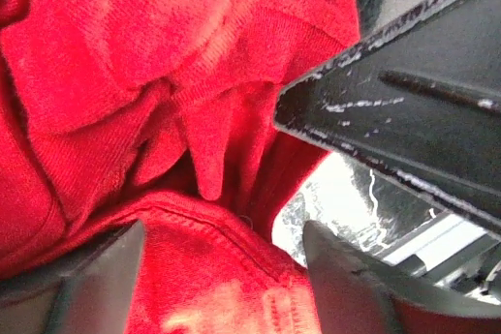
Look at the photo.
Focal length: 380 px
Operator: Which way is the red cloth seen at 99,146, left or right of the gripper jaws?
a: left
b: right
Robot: a
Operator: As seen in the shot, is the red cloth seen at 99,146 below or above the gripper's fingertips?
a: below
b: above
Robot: b
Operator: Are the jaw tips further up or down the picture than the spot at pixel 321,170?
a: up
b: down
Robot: b
